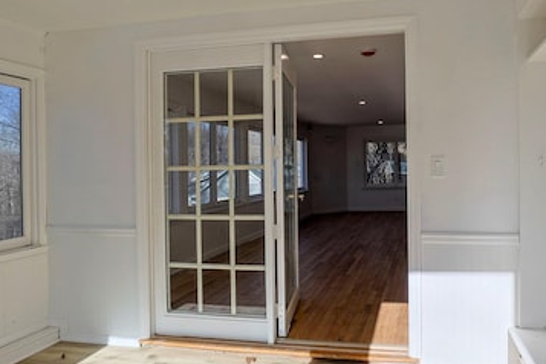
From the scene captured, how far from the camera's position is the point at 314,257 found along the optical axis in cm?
596

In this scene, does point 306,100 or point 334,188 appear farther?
point 334,188

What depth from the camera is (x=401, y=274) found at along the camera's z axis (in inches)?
188

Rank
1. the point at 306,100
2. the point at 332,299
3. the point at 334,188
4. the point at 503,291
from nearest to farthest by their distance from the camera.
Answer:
the point at 503,291
the point at 332,299
the point at 306,100
the point at 334,188

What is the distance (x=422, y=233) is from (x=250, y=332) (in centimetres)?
148

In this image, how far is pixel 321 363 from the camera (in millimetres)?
2827

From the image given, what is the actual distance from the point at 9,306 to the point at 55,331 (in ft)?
1.34

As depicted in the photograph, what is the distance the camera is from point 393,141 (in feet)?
35.1

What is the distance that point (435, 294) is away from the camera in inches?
102

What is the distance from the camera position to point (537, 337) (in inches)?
88.9

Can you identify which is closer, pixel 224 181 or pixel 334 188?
pixel 224 181

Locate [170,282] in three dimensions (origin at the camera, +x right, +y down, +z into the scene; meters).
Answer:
(-0.75, 0.76, 3.40)

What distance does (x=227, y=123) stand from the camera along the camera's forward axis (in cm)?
313

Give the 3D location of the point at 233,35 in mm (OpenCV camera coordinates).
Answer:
(-260, -1049, 2998)

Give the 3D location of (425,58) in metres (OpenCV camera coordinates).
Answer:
(1.00, -0.80, 2.54)

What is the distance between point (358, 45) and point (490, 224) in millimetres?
2004

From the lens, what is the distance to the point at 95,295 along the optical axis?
11.5 ft

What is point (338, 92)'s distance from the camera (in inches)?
241

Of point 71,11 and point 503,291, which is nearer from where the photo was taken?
point 503,291

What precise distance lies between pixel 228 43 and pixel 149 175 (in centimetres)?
115

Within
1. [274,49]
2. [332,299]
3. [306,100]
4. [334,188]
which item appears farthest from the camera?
[334,188]

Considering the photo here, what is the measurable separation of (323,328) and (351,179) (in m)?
8.17

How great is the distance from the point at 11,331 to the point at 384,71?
416cm
